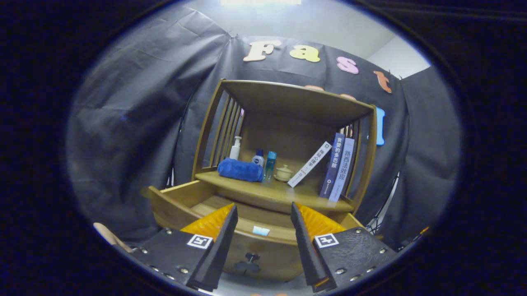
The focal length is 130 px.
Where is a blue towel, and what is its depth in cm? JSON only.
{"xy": [233, 169], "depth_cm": 46.7}
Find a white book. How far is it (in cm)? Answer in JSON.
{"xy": [339, 184], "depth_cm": 39.7}
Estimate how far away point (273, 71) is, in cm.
75.4
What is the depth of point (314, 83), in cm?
72.1
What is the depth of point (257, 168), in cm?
50.3
